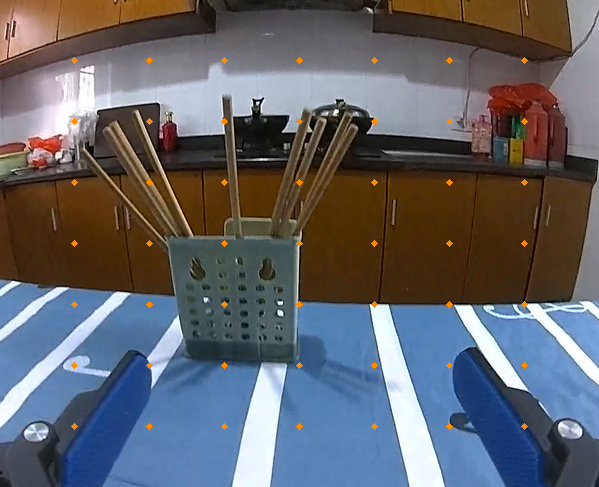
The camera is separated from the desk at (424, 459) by 24.3 centimeters.
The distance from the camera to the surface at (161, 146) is 189.5 centimeters.
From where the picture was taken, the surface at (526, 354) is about 37.5 centimeters away.
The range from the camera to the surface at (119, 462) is 22.8 centimeters.
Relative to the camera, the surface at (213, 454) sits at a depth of 25.1 centimeters.
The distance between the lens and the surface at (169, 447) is 25.3 centimeters.
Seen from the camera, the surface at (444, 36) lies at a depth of 169.9 centimeters.
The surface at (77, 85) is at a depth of 182.4 centimeters.
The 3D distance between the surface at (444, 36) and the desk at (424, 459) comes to 209.4 centimeters.
